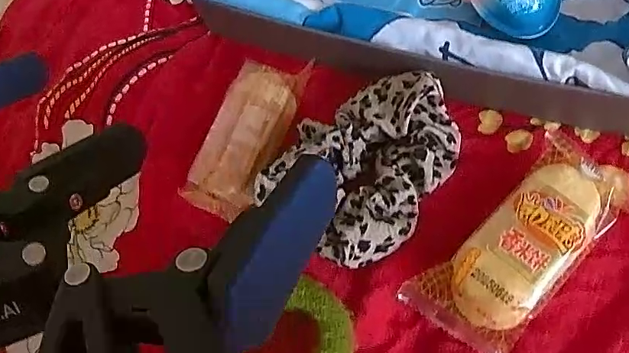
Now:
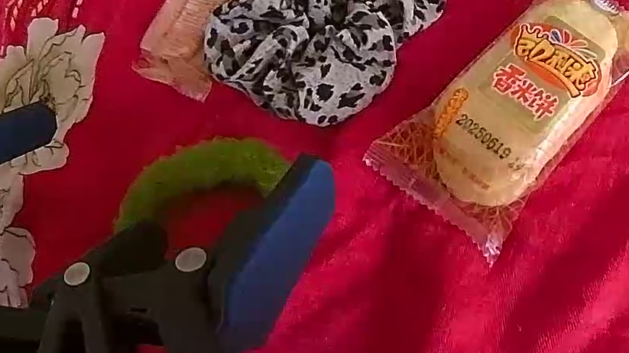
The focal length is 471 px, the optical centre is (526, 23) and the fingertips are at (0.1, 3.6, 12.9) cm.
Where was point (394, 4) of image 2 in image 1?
[415, 166]
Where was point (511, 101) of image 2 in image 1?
[514, 258]
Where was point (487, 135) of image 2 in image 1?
[496, 285]
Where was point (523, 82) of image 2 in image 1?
[524, 243]
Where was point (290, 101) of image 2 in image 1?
[336, 253]
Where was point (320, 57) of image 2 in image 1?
[357, 216]
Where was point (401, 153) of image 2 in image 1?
[426, 291]
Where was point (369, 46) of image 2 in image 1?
[397, 205]
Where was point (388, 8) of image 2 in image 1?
[410, 167]
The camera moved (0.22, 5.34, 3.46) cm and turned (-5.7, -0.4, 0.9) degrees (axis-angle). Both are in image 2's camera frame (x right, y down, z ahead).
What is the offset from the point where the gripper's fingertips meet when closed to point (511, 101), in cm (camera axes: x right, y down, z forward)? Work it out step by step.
Match in image 1: (514, 258)
Lens distortion: too large to triangulate
Estimated depth ≈ 14.9 cm
Right of the camera = (x − centre x) × depth / focal length = (511 − 526) × 14.9 / 471 = -0.5 cm
Down from the camera = (y − centre y) × depth / focal length = (101 − 23) × 14.9 / 471 = 2.5 cm
From the fingertips = (right, down, depth) − fingertips = (-0.5, 2.5, 14.9) − (0.1, 3.6, 12.9) = (-0.6, -1.1, 2.0) cm
Would the fingertips close on that exact spot? no
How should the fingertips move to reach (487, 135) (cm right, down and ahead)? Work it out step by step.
Match in image 1: (496, 285)
Lens distortion: too large to triangulate
Estimated depth ≈ 14.2 cm
Right of the camera = (x − centre x) × depth / focal length = (487 − 526) × 14.2 / 471 = -1.2 cm
Down from the camera = (y − centre y) × depth / focal length = (135 − 23) × 14.2 / 471 = 3.4 cm
From the fingertips = (right, down, depth) − fingertips = (-1.2, 3.4, 14.2) − (0.1, 3.6, 12.9) = (-1.3, -0.2, 1.3) cm
Would the fingertips close on that exact spot? maybe
